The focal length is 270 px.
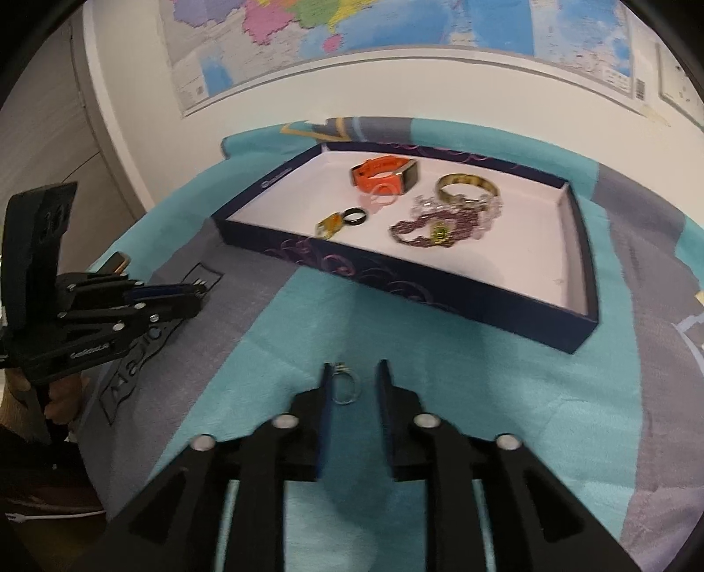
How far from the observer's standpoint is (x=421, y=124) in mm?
291

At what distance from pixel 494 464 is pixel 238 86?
2.084 feet

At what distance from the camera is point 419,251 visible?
18.4 cm

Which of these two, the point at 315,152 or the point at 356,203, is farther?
the point at 315,152

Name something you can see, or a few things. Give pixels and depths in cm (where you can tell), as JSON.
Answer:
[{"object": "big wall map", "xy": [396, 39]}, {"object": "small stone", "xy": [344, 387], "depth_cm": 13.1}]

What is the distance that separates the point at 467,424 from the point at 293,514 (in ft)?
0.294

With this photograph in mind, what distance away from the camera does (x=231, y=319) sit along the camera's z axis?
172 mm

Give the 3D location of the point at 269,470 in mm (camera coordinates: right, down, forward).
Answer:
(-21, 41, 55)

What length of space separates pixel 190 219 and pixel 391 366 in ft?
1.045

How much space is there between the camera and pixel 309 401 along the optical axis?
3.46 inches

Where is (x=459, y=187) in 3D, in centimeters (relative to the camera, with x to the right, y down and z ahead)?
(10.5, -11.6, 23.5)

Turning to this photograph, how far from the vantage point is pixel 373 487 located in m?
0.097

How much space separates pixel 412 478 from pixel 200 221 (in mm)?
334

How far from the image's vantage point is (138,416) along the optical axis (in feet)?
0.420

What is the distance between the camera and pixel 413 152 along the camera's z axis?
25.8 cm

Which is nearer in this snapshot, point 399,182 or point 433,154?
point 399,182

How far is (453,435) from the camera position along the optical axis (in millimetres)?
68
